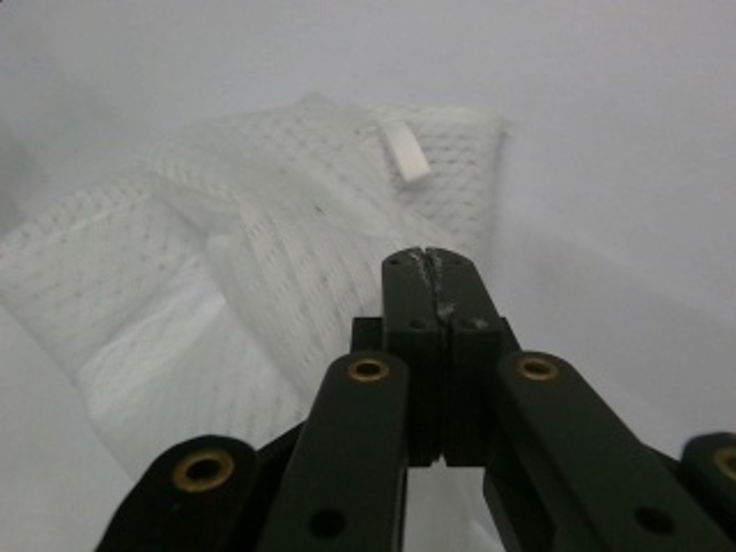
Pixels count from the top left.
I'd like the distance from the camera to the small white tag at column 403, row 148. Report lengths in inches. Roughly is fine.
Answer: 7 inches
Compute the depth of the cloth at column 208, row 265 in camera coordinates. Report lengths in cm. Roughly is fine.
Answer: 19 centimeters
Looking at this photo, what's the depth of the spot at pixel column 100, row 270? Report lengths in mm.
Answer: 188 millimeters
